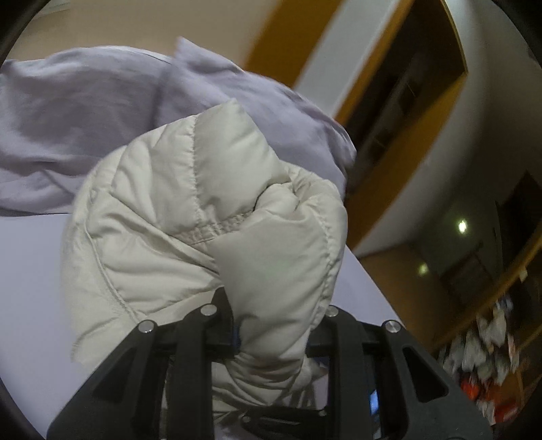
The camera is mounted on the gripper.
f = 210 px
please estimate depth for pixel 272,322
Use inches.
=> That's 2.5 in.
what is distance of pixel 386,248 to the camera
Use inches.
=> 86.3 in.
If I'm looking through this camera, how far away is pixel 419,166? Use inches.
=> The depth is 44.7 in.
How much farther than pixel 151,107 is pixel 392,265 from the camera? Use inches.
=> My estimate is 70.9 in.
